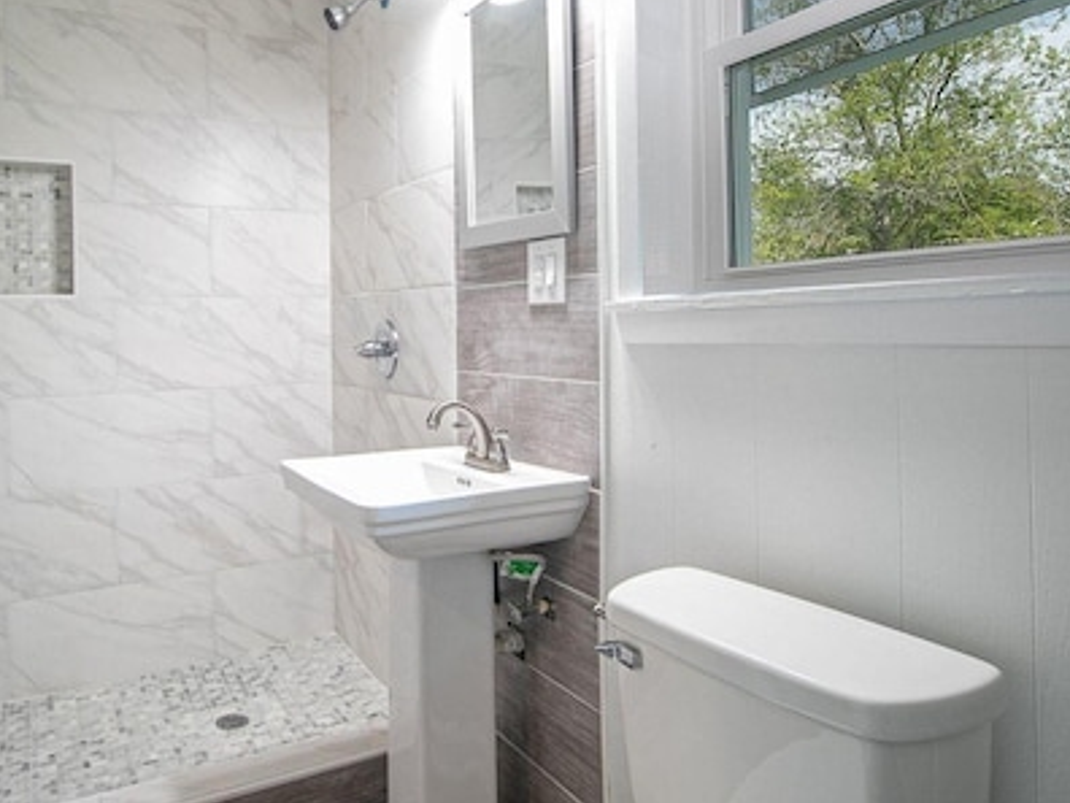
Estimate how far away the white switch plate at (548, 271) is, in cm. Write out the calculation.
Endpoints: (546, 239), (546, 306)
Actual size ≈ 13.6 cm
Size in pixels = 306 − 239 = 67 px
Focal length ≈ 760 px
Depth = focal length × actual size ÷ size in pixels = 760 × 13.6 ÷ 67 = 154.3 cm
